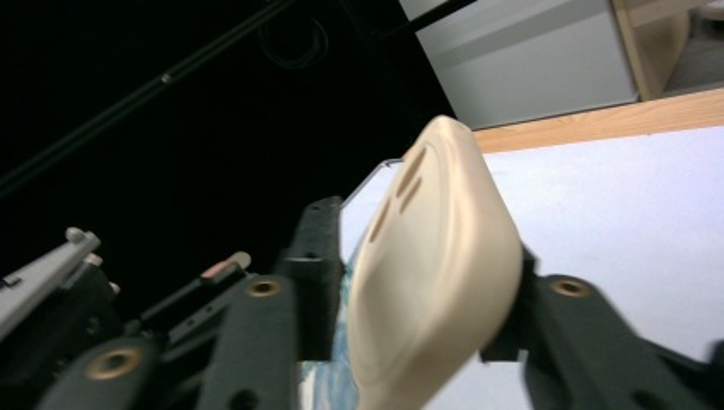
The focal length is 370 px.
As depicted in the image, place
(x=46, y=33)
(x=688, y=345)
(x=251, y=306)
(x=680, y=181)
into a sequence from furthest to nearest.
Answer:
(x=46, y=33), (x=680, y=181), (x=688, y=345), (x=251, y=306)

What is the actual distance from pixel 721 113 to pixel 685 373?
1.380ft

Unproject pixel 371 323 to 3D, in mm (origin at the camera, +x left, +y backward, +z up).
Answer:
(-3, -108, -34)

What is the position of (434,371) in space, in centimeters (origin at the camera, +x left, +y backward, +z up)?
(-1.7, -8.3, -3.7)

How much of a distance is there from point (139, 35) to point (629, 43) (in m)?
1.541

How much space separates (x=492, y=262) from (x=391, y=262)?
35 millimetres

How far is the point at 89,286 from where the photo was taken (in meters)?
0.157

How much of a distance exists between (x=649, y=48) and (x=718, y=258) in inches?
56.18

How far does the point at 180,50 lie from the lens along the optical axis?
1.145 m

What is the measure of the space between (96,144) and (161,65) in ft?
0.987

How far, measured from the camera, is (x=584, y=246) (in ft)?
0.966

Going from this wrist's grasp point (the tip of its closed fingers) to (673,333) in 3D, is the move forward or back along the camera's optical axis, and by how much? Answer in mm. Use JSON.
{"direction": "forward", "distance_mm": 101}

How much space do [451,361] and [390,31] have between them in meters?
1.539

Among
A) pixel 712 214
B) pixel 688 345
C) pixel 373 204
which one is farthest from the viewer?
pixel 373 204

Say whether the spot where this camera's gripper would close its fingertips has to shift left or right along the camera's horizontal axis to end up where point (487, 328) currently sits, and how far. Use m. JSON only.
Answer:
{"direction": "right", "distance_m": 0.019}

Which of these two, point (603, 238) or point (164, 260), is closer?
point (603, 238)

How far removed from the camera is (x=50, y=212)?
1.031 m

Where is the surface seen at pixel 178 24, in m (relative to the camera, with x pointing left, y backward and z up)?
(0.563, -1.138, 0.560)

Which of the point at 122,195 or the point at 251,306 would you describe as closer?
the point at 251,306

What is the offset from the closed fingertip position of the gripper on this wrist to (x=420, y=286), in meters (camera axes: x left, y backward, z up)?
(-0.005, 0.024, -0.011)

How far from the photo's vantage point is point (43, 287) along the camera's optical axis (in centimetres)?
13.6

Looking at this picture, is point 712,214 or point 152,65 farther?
point 152,65

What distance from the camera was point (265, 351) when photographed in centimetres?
5.8

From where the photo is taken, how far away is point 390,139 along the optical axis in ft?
5.112

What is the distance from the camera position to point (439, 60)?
167.2 cm

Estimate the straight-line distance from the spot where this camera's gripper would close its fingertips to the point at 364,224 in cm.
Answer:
41.6

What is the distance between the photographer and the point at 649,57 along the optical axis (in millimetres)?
1277
